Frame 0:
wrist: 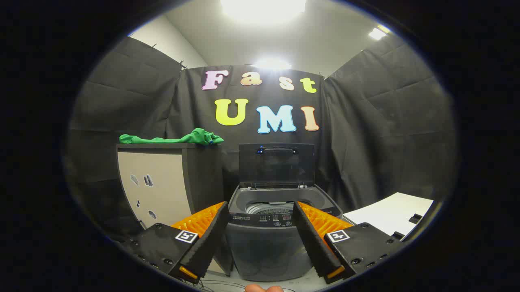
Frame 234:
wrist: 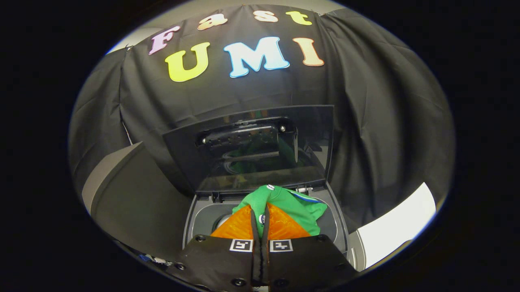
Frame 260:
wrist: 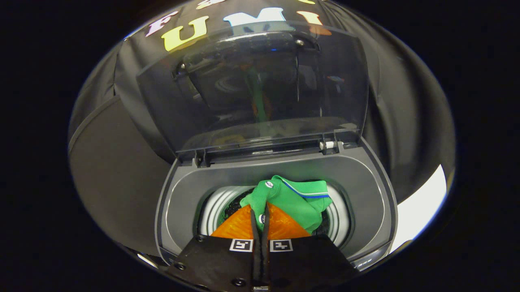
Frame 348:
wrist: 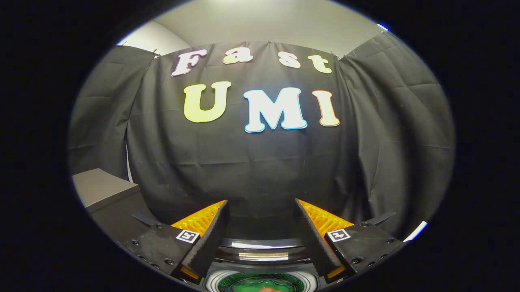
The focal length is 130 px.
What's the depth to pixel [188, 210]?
66.0 cm
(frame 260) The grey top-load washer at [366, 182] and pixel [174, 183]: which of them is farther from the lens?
pixel [174, 183]
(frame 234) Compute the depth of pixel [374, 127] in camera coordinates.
57.6 cm
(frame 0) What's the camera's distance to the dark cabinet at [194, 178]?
34.6 cm
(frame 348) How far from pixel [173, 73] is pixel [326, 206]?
156.2 cm
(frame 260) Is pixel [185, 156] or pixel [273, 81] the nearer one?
pixel [273, 81]
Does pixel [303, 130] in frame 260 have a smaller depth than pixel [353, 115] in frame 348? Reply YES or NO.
YES
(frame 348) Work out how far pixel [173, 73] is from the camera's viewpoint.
65.4 cm
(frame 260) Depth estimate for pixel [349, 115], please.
18.5 cm
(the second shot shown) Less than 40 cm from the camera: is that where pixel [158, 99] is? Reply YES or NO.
NO
